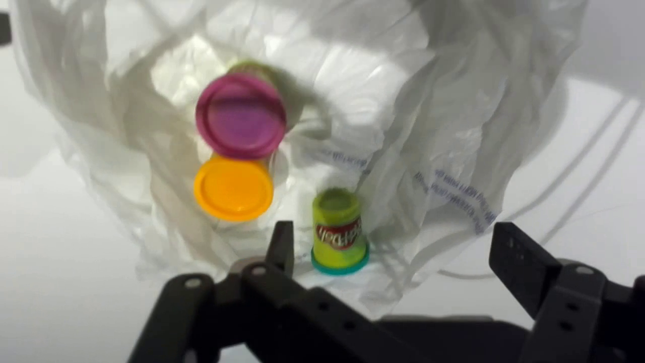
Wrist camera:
### If the image were displayed upside down on a monitor, which of the orange-lidded cup at [234, 188] or the purple-lidded cup at [241, 116] would a viewer see further up the screen?
The orange-lidded cup.

### Tap the purple-lidded cup at [241, 116] on its right side, camera view. Does the purple-lidded cup at [241, 116] end up closer or farther, relative to the green-yellow can at [339, 234]?
Farther.

### If the robot grabbed the green-yellow can at [339, 234] when it meant to grab the orange-lidded cup at [234, 188], did it err to the right or left?
Right.

